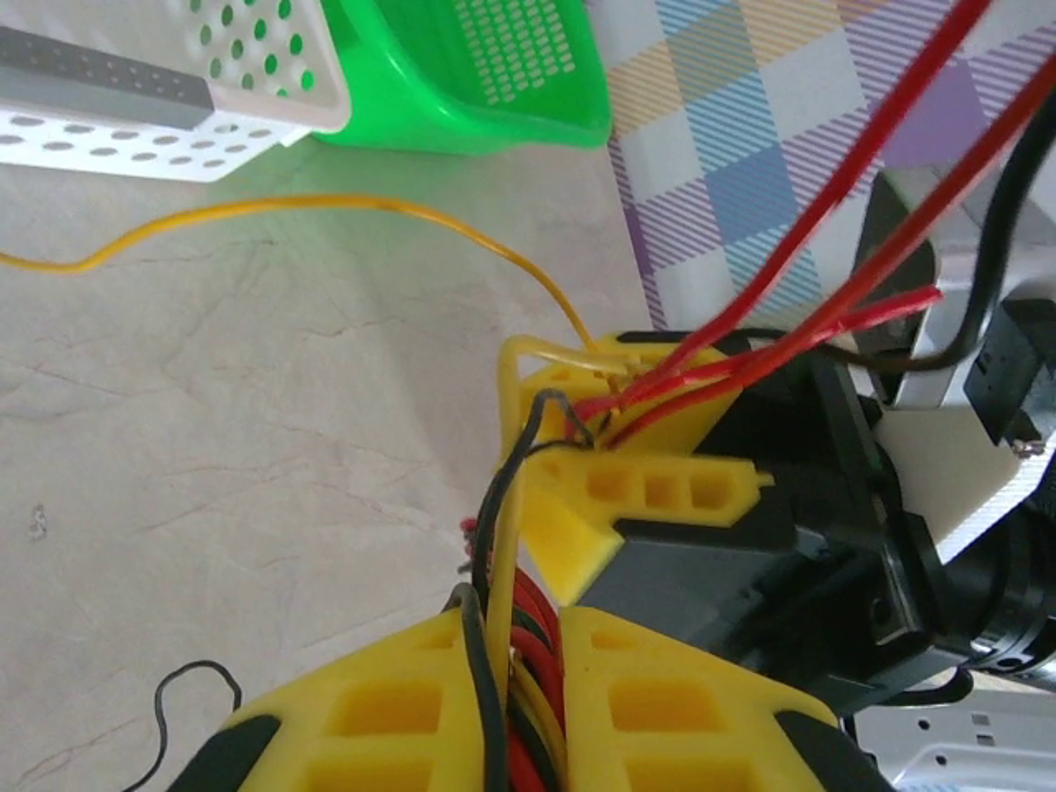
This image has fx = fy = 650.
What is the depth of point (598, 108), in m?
0.45
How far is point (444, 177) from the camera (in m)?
0.45
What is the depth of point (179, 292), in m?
0.27
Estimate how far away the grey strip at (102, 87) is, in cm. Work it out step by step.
True size ≈ 1.6 cm
Opposite edges: (97, 114), (109, 55)
Size in pixels = √((109 - 97)² + (114 - 55)²) = 60 px
Depth = focal length · true size / size in pixels = 650 · 1.6 / 60 = 17.3 cm
